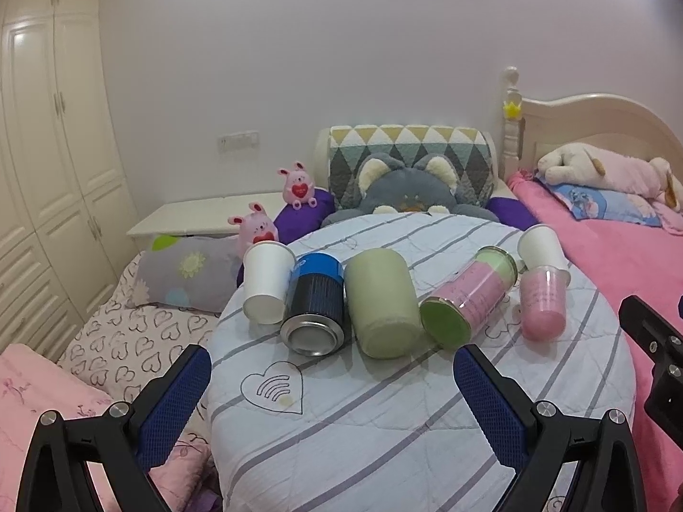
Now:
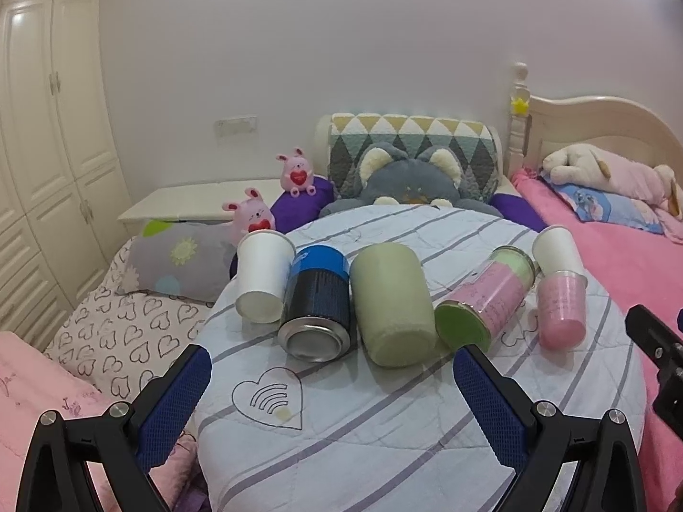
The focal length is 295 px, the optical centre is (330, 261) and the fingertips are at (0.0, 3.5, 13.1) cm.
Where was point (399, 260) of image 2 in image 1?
[387, 263]
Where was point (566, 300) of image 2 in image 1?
[545, 293]
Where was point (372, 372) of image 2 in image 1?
[365, 363]
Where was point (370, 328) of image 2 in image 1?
[361, 323]
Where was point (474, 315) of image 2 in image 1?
[455, 310]
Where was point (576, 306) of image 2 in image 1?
[556, 298]
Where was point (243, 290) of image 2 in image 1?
[249, 294]
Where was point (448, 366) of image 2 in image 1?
[436, 358]
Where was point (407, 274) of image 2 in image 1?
[394, 275]
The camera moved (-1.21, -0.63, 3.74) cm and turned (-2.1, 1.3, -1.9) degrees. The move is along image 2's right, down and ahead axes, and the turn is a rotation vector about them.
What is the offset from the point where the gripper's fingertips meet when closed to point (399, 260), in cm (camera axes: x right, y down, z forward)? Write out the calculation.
Match in image 1: (387, 263)
Lens distortion: small
Corrected for the turn = (387, 263) rotated by (2.1, -1.3, 1.9) degrees = (380, 254)
Shift in x = 380 − 399 = -19 px
Pixels from centre = 380 − 330 = 50 px
Depth = (focal length × move right − pixels from centre × move ahead) / shift = (295 × (-1.21) − 50 × 3.74) / (-19) = (-356.95 − 187) / (-19) = -543.95 / (-19) = 28.6 cm
Right of the camera = (x − centre x) × depth / focal length = (399 − 330) × 28.6 / 295 = 6.7 cm
Down from the camera = (y − centre y) × depth / focal length = (260 − 261) × 28.6 / 295 = -0.1 cm
Offset = (right, down, depth) − fingertips = (6.7, -0.1, 28.6) − (0.0, 3.5, 13.1) = (6.7, -3.6, 15.5) cm
Is that point where the fingertips would close? no
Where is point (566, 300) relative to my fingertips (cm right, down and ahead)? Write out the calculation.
Match in image 1: (545, 293)
Lens distortion: too large to triangulate
Depth ≈ 22.5 cm
Right of the camera ≈ 23.8 cm
Down from the camera ≈ 4.0 cm
Offset = (right, down, depth) − fingertips = (23.8, 4.0, 22.5) − (0.0, 3.5, 13.1) = (23.8, 0.5, 9.4) cm
Is that point where the fingertips would close? no
